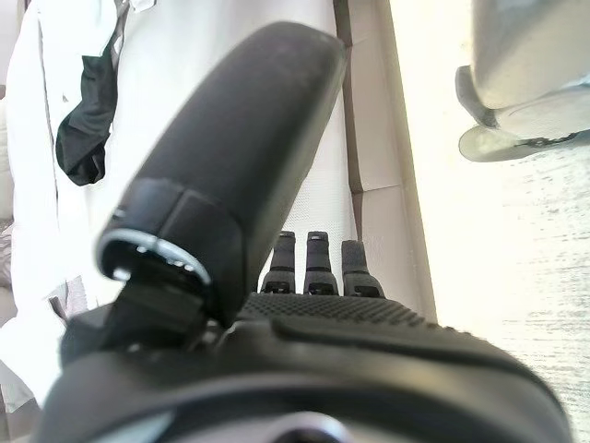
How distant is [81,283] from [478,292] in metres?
0.952

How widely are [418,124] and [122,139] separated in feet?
2.009

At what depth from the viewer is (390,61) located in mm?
436

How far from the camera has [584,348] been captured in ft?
1.457

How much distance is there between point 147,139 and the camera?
19.01 inches

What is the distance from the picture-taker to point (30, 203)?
112.0 cm

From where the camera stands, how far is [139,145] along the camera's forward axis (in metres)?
0.502

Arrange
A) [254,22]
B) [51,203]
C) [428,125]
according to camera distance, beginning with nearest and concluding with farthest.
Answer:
[254,22], [428,125], [51,203]

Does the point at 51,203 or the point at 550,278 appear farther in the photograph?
the point at 51,203

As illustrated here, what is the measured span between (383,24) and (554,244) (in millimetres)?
456

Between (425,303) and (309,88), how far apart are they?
0.482 metres

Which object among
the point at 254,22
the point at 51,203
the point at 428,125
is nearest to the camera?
the point at 254,22

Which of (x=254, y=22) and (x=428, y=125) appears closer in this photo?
(x=254, y=22)

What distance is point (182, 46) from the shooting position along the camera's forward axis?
0.430 m

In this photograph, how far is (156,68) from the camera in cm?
45.7

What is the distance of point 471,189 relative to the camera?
53.9 cm

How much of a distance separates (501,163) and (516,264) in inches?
7.20

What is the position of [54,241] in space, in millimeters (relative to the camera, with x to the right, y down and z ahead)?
(-704, 73, 915)

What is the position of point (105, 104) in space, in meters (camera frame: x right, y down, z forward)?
(-0.320, -0.220, 0.545)

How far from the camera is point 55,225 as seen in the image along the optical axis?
0.913m

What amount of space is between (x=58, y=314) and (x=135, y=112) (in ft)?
2.097

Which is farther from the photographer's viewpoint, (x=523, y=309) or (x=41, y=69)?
(x=41, y=69)

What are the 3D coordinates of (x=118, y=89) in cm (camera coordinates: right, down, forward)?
(-29.3, -24.8, 54.0)
